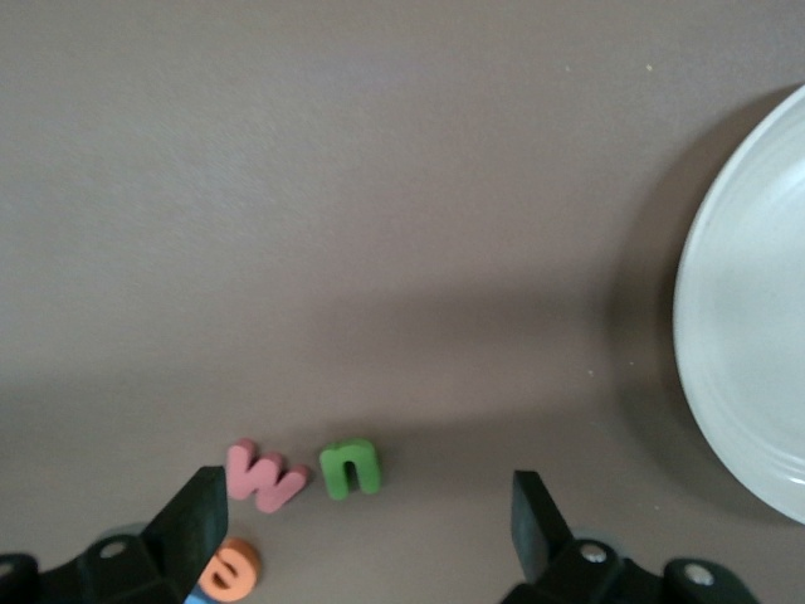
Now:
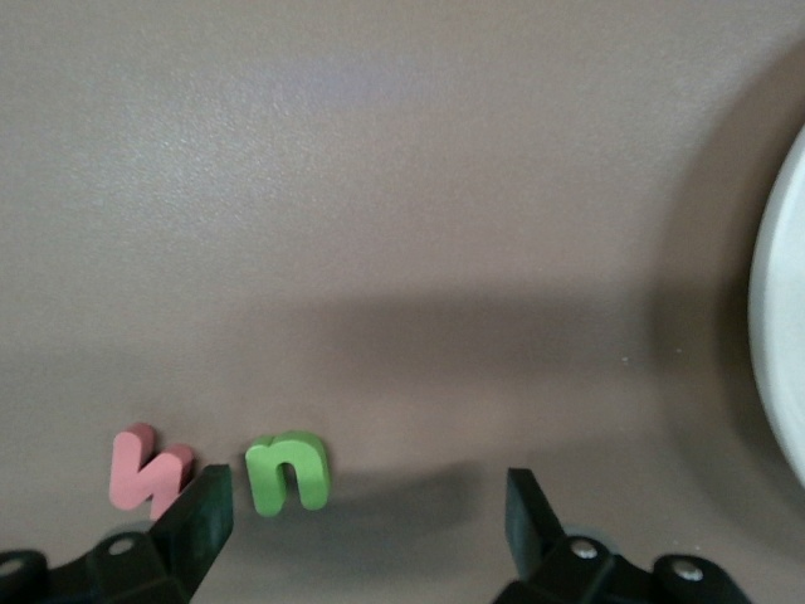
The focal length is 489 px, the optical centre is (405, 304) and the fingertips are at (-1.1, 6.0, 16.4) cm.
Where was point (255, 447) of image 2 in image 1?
[326, 451]
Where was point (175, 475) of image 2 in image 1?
[272, 475]
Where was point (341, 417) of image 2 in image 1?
[384, 414]
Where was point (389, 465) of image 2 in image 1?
[422, 456]
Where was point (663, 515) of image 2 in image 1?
[630, 485]
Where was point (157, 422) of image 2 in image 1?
[256, 436]
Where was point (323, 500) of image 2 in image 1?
[377, 486]
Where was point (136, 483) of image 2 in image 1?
[245, 480]
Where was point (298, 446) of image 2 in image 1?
[356, 448]
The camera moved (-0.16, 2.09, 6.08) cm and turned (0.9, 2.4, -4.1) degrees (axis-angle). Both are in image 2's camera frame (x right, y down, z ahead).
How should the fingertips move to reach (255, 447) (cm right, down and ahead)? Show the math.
Match in image 1: (326, 451)
Lens distortion: small
Corrected for the turn = (326, 451) rotated by (-0.9, -2.4, 4.1) degrees = (294, 454)
Parallax in x = 294 - 255 = 39 px
Pixels from centre = 294 - 405 = -111 px
Depth = (focal length · move right - pixels from centre · move ahead) / parallax = (489 · (-0.16) - (-111) · 6.08) / 39 = (-78.24 - (-674.88)) / 39 = 596.64 / 39 = 15.3 cm
Right of the camera = (x - centre x) · depth / focal length = (255 - 405) · 15.3 / 489 = -4.7 cm
Down from the camera = (y - centre y) · depth / focal length = (447 - 304) · 15.3 / 489 = 4.5 cm
Offset = (right, down, depth) - fingertips = (-4.7, 4.5, 15.3) - (-1.1, 6.0, 16.4) = (-3.6, -1.5, -1.1) cm
Is that point where the fingertips would close? maybe
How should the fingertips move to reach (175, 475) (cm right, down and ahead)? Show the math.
Match in image 1: (272, 475)
Lens distortion: small
Corrected for the turn = (272, 475) rotated by (-0.9, -2.4, 4.1) degrees = (236, 475)
Parallax in x = 236 - 175 = 61 px
Pixels from centre = 236 - 405 = -169 px
Depth = (focal length · move right - pixels from centre · move ahead) / parallax = (489 · (-0.16) - (-169) · 6.08) / 61 = (-78.24 - (-1027.52)) / 61 = 949.28 / 61 = 15.6 cm
Right of the camera = (x - centre x) · depth / focal length = (175 - 405) · 15.6 / 489 = -7.3 cm
Down from the camera = (y - centre y) · depth / focal length = (475 - 304) · 15.6 / 489 = 5.5 cm
Offset = (right, down, depth) - fingertips = (-7.3, 5.5, 15.6) - (-1.1, 6.0, 16.4) = (-6.2, -0.5, -0.8) cm
Is that point where the fingertips would close? no
